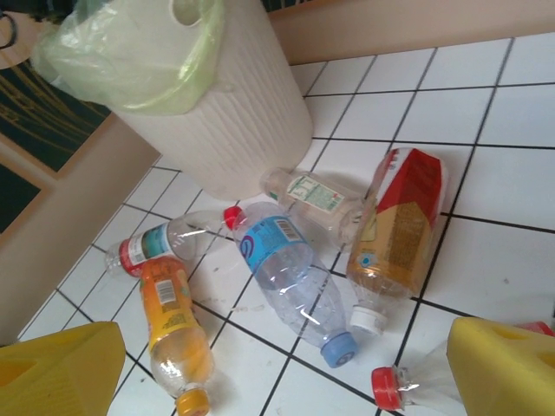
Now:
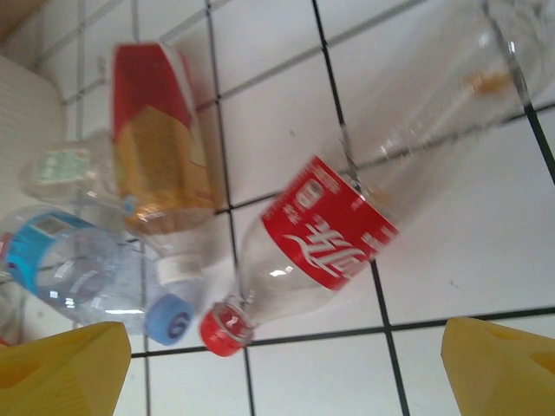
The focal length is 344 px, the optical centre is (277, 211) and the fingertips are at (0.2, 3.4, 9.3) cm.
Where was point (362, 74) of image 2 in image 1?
out of view
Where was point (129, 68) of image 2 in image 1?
[414, 167]
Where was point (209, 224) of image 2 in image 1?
[403, 302]
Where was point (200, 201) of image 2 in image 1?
[413, 287]
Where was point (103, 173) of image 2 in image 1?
[343, 218]
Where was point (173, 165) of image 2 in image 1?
[411, 252]
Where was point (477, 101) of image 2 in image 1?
out of view
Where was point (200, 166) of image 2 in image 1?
[423, 261]
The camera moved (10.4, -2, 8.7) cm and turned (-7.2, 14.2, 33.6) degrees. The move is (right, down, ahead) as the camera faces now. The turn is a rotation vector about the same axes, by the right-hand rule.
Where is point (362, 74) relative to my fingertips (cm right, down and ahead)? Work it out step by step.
Same point in image 1: out of view, so can't triangulate
Depth by eye: about 23.3 cm
Right of the camera = (x - centre x) * depth / focal length = (362 - 277) * 23.3 / 344 = 5.8 cm
Down from the camera = (y - centre y) * depth / focal length = (74 - 211) * 23.3 / 344 = -9.3 cm
Offset = (right, down, depth) - fingertips = (5.8, -9.3, 23.3) - (0.2, 3.4, 9.3) = (5.6, -12.7, 14.0) cm
Between the fingers? no
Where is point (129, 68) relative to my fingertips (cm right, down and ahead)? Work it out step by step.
Same point in image 1: (414, 167)
Lens distortion: small
With the camera's turn undone = (414, 167) rotated by (7.2, -14.2, -33.6) degrees = (272, 84)
Shift in x = 272 - 129 = 143 px
Pixels from centre = 272 - 277 = -5 px
Depth = (focal length * move right - pixels from centre * move ahead) / shift = (344 * 10.4 - (-5) * 8.7) / 143 = (3577.6 - (-43.5)) / 143 = 3621.1 / 143 = 25.3 cm
Right of the camera: about -11.0 cm
Down from the camera: about -10.7 cm
Offset = (right, down, depth) - fingertips = (-11.0, -10.7, 25.3) - (0.2, 3.4, 9.3) = (-11.2, -14.1, 16.0) cm
Between the fingers? no
